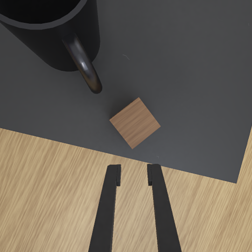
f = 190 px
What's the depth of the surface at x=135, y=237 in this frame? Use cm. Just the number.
22.1
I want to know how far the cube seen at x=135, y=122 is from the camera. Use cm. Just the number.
17.9
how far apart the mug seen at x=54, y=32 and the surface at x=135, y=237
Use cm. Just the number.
21.8
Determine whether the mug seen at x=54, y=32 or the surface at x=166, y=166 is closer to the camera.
mug seen at x=54, y=32
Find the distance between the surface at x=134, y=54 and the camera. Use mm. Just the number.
210
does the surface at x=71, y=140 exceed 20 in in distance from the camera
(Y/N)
N
